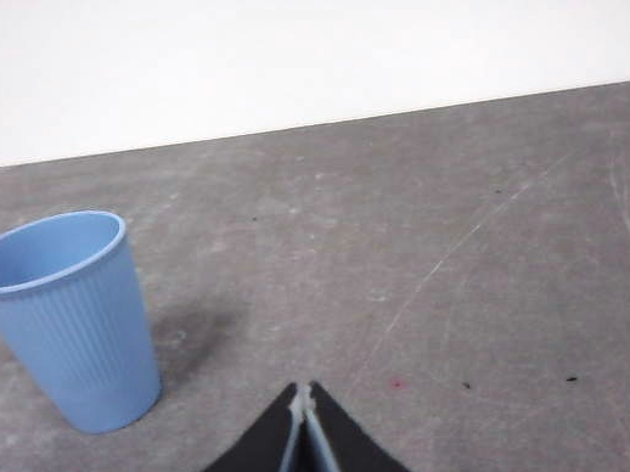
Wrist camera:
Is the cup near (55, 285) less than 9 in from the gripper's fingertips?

Yes.

